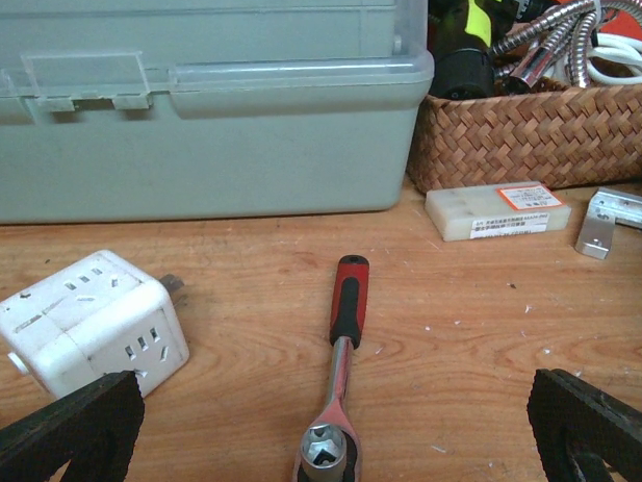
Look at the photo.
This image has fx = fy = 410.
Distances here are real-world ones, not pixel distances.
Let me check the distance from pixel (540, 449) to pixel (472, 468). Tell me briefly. The distance is about 9.3 centimetres.
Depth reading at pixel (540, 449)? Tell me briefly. It's about 8.9 centimetres away.
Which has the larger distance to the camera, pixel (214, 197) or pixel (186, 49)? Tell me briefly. It would be pixel (214, 197).
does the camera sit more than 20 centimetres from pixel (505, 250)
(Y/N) Y
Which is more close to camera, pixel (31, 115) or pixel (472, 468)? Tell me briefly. Going with pixel (472, 468).
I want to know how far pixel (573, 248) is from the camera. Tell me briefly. 28.5 centimetres from the camera.
